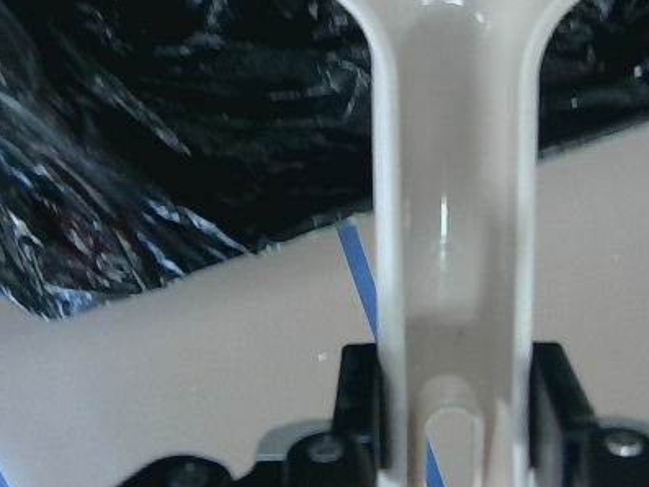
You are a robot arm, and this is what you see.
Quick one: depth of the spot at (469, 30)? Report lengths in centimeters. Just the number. 14
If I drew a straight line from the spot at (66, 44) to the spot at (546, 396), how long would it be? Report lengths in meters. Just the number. 0.23
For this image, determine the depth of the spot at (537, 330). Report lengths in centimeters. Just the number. 42
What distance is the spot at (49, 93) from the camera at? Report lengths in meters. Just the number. 0.28
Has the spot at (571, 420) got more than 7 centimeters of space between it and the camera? Yep
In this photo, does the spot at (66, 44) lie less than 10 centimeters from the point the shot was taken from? Nope
